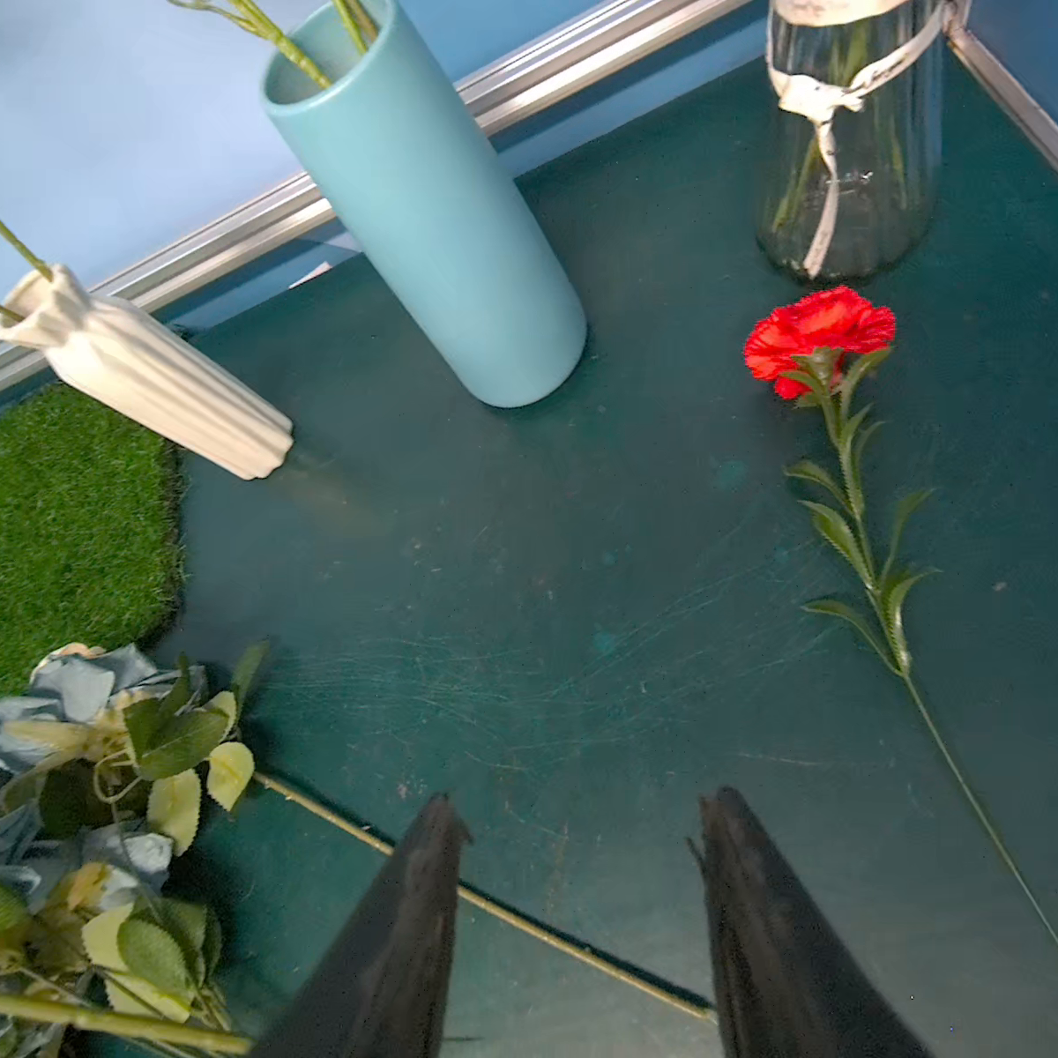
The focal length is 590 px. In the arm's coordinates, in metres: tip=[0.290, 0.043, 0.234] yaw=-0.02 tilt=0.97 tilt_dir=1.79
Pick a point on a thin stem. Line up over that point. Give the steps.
Thin stem: at (906, 677)
Where the gripper would land: (724, 827)
Error right in the picture ≈ 0.092 m
Error up in the picture ≈ 0.060 m
Picture right, in the arm's axes = (cos(yaw), sin(yaw)) = (cos(-0.02), sin(-0.02)) = (1.000, -0.020)
Picture up, in the arm's axes = (-sin(yaw), cos(yaw)) = (0.020, 1.000)
Move = error right × picture right + error up × picture up = 0.092 × (1.000, -0.020) + 0.060 × (0.020, 1.000) = (0.093, 0.058) m
New position = tip + move = (0.290, 0.043) + (0.093, 0.058) = (0.383, 0.101) m
Distance to move = √(0.093² + 0.058²) = 0.110 m
Already lined up (within 0.02 m)? 0.110 ≥ 0.02, so no
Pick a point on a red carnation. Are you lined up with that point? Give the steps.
Red carnation: at (830, 321)
Where the gripper would land: (724, 827)
Error right in the picture ≈ 0.083 m
Error up in the picture ≈ 0.220 m
Picture right, in the arm's axes = (cos(yaw), sin(yaw)) = (cos(-0.02), sin(-0.02)) = (1.000, -0.020)
Picture up, in the arm's axes = (-sin(yaw), cos(yaw)) = (0.020, 1.000)
Move = error right × picture right + error up × picture up = 0.083 × (1.000, -0.020) + 0.220 × (0.020, 1.000) = (0.087, 0.218) m
New position = tip + move = (0.290, 0.043) + (0.087, 0.218) = (0.377, 0.261) m
Distance to move = √(0.087² + 0.218²) = 0.235 m
Lined up (within 0.02 m)? 0.235 ≥ 0.02, so no
